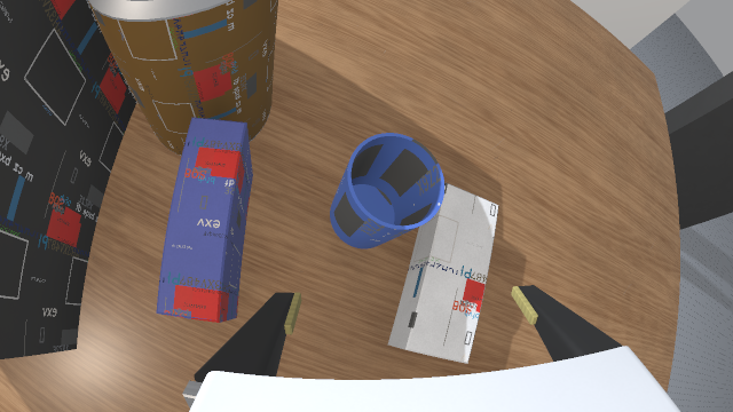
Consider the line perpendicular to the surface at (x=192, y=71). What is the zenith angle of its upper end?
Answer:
90°
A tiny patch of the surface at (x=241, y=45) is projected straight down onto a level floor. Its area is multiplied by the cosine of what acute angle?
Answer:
90°
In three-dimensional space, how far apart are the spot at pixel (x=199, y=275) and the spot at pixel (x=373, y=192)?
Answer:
4.3 in
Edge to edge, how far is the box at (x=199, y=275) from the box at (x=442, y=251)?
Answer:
3.1 in
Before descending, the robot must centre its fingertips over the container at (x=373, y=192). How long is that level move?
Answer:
1.8 in
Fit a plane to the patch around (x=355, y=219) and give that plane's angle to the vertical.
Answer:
2°
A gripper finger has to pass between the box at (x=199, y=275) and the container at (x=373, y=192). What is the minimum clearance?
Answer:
1.6 in
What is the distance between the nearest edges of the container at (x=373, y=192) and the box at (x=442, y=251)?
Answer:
0.5 in
